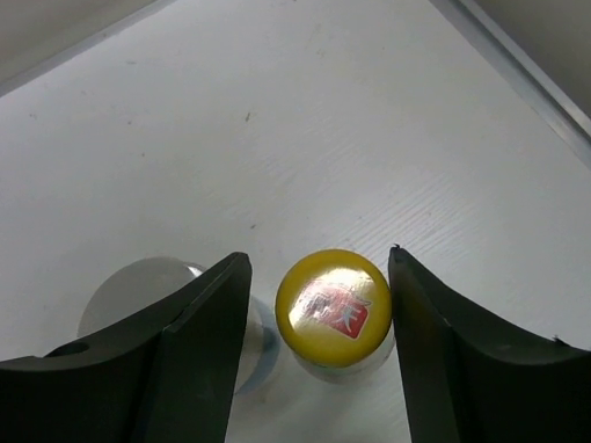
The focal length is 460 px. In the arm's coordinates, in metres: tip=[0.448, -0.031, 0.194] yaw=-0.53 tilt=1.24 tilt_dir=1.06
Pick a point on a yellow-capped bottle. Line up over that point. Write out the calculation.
Yellow-capped bottle: pixel (335, 309)
Where the gripper would land: (318, 261)
Error right in the picture ≈ 0.006 m
Error up in the picture ≈ -0.018 m
Picture right, in the arm's axes = (cos(yaw), sin(yaw)) = (cos(-0.53), sin(-0.53)) = (0.863, -0.506)
Picture up, in the arm's axes = (-sin(yaw), cos(yaw)) = (0.506, 0.863)
Move = error right × picture right + error up × picture up = 0.006 × (0.863, -0.506) + (-0.018) × (0.506, 0.863) = (-0.004, -0.019) m
Goal = tip + move = (0.448, -0.031) + (-0.004, -0.019) = (0.444, -0.050) m
Distance to move = √((-0.004)² + (-0.019)²) = 0.019 m
Already lined up (within 0.02 m)? 0.019 < 0.02, so yes
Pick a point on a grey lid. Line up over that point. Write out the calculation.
Grey lid: pixel (147, 289)
Where the gripper would land: (318, 261)
Error right in the picture ≈ -0.066 m
Error up in the picture ≈ -0.005 m
Picture right, in the arm's axes = (cos(yaw), sin(yaw)) = (cos(-0.53), sin(-0.53)) = (0.863, -0.506)
Picture up, in the arm's axes = (-sin(yaw), cos(yaw)) = (0.506, 0.863)
Move = error right × picture right + error up × picture up = -0.066 × (0.863, -0.506) + (-0.005) × (0.506, 0.863) = (-0.059, 0.029) m
Goal = tip + move = (0.448, -0.031) + (-0.059, 0.029) = (0.389, -0.002) m
Distance to move = √((-0.059)² + 0.029²) = 0.066 m
Already lined up (within 0.02 m)? 0.066 ≥ 0.02, so no
